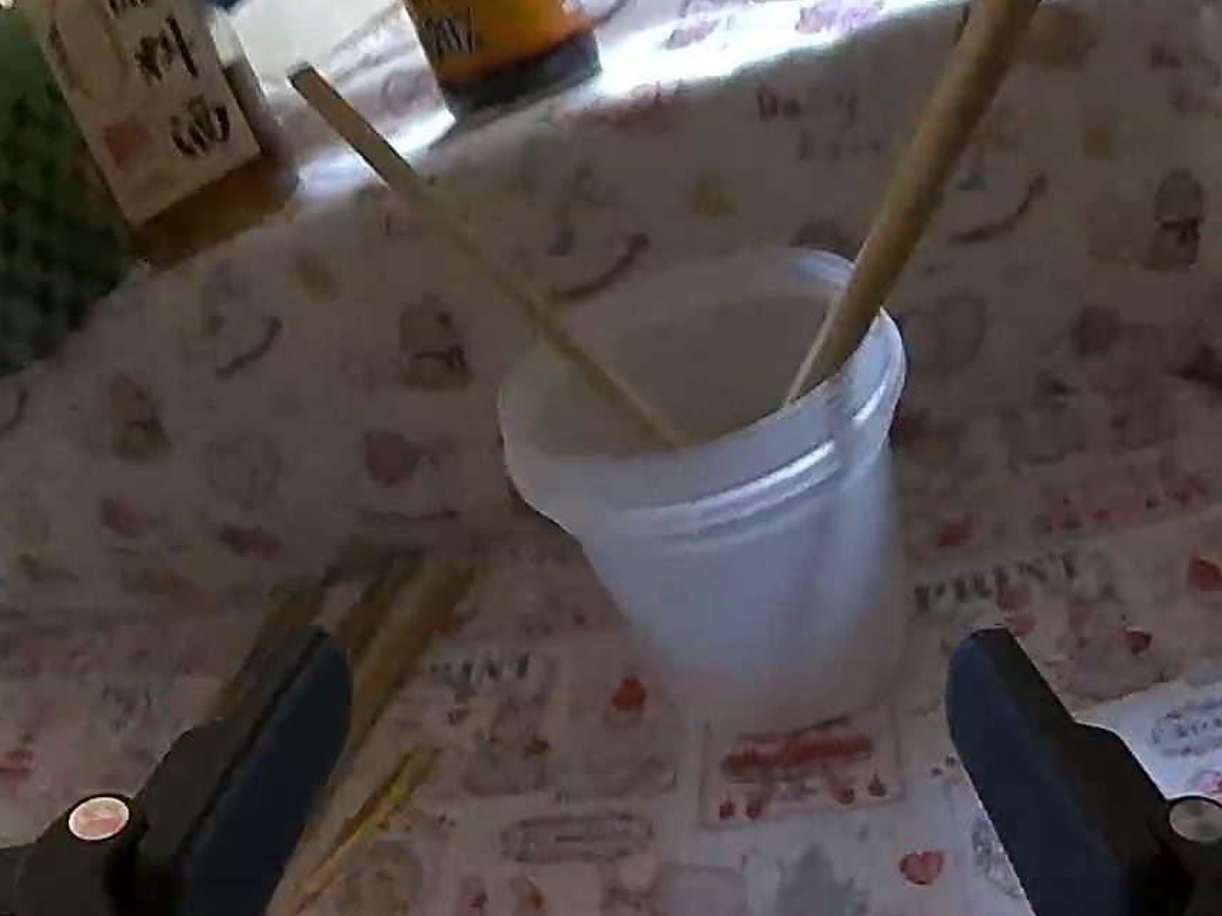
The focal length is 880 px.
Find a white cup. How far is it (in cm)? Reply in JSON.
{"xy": [736, 521], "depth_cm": 17.7}
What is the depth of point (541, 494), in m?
0.192
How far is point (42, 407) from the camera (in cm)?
30.4
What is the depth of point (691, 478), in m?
0.171
